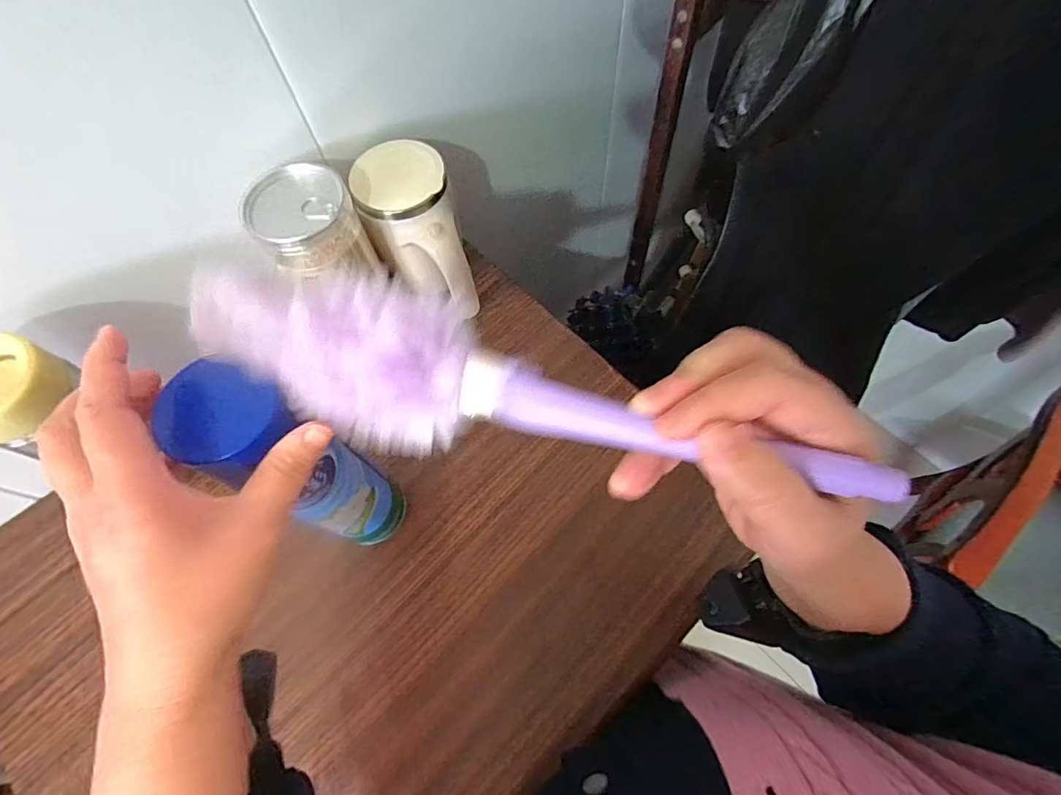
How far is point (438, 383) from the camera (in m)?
0.200
